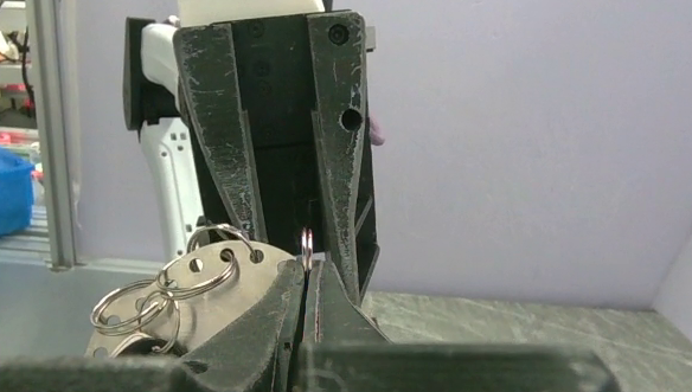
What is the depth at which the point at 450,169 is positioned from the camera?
0.79 metres

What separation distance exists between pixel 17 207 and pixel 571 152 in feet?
2.93

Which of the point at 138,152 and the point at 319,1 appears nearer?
the point at 319,1

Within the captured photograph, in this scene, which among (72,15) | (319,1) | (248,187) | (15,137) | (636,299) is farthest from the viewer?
(15,137)

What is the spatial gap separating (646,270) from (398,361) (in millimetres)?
1028

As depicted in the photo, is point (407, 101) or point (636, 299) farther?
point (636, 299)

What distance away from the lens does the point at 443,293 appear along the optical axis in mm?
879

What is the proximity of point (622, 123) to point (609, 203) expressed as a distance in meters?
0.13

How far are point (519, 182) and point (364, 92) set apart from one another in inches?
26.66

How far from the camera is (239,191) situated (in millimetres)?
183

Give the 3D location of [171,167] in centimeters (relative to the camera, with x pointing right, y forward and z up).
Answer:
(-18.2, 53.0, 2.9)

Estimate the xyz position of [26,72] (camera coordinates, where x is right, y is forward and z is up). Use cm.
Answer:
(-49.2, 77.8, 19.0)

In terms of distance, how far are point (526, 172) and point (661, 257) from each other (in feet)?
1.05

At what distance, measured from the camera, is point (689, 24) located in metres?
0.74

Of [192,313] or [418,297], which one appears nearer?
[192,313]

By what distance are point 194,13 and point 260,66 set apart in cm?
3.4

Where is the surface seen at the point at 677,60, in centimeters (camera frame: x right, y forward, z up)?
(48.3, 76.2, 19.7)

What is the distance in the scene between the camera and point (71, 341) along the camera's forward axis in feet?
2.02

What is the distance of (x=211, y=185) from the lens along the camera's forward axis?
20.2 centimetres

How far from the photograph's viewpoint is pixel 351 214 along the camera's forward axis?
17.4 centimetres

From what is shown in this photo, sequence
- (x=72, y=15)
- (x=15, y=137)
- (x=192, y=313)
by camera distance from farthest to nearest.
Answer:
(x=15, y=137) → (x=72, y=15) → (x=192, y=313)

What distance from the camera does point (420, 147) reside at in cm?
77.2

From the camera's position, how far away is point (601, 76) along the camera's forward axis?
75.8 centimetres
